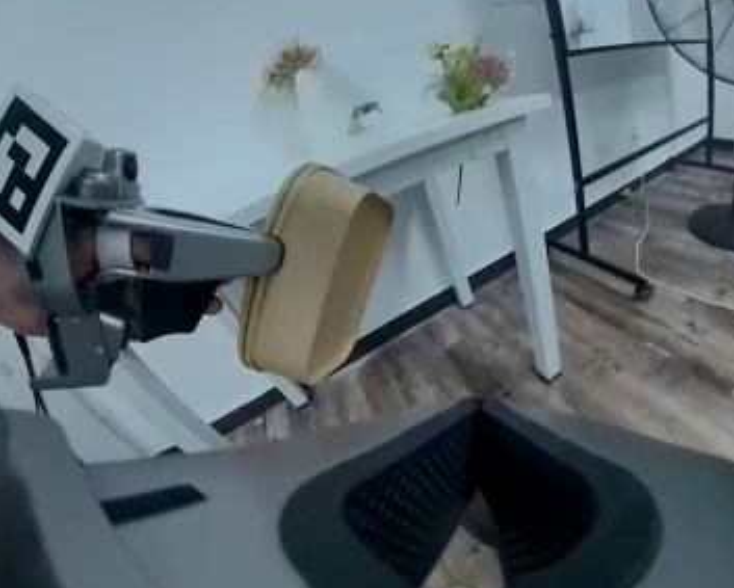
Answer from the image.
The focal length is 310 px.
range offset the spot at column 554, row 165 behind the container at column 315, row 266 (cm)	87.3
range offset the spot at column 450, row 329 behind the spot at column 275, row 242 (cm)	96.5
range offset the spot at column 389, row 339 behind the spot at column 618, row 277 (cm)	44.3
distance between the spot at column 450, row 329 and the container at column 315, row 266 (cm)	102.9
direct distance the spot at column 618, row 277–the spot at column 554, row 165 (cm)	58.2
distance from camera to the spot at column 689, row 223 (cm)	86.2
